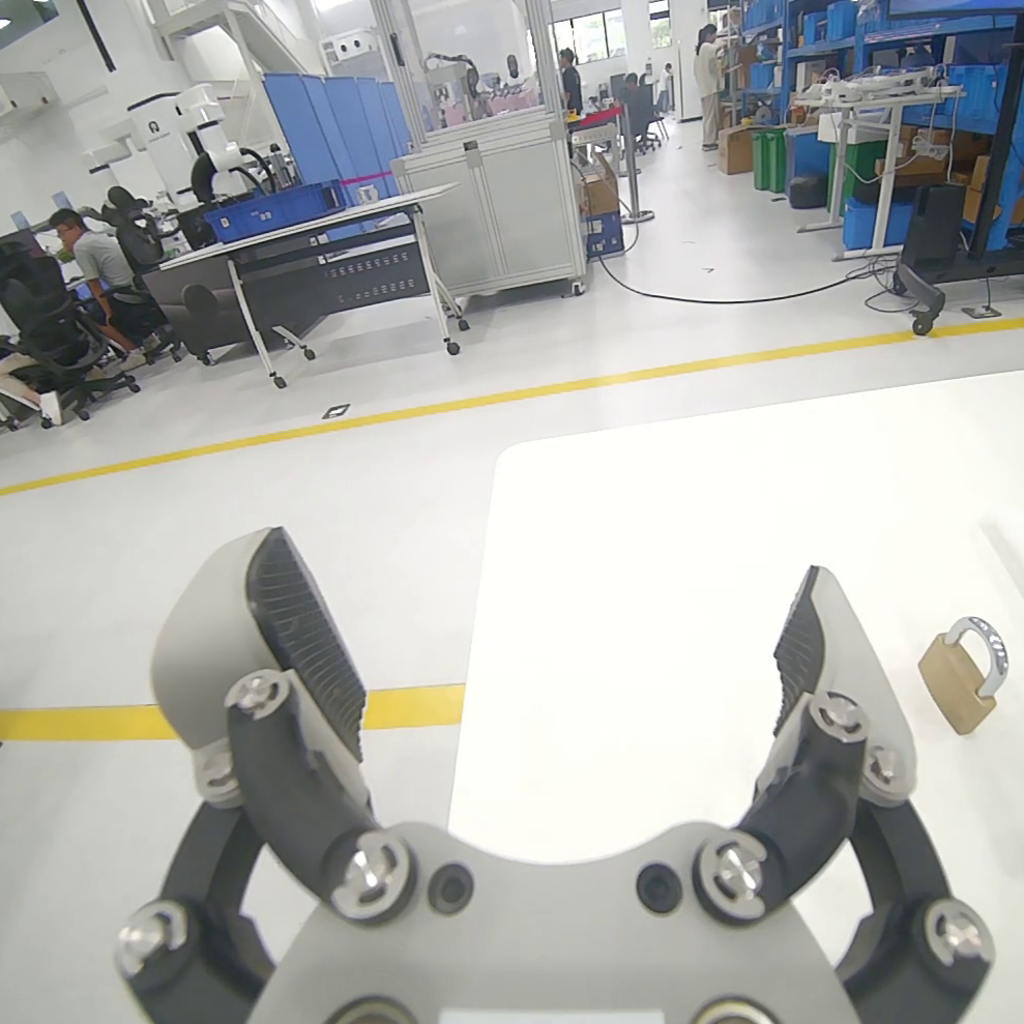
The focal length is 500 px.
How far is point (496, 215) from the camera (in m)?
2.655
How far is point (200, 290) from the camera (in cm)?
295.5
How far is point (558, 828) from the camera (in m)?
0.263
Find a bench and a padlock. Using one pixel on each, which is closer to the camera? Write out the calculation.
Bench: at (701, 519), depth ≈ 40.3 cm
Padlock: at (963, 680), depth ≈ 24.8 cm
Comparison: 24.8 < 40.3
Answer: padlock
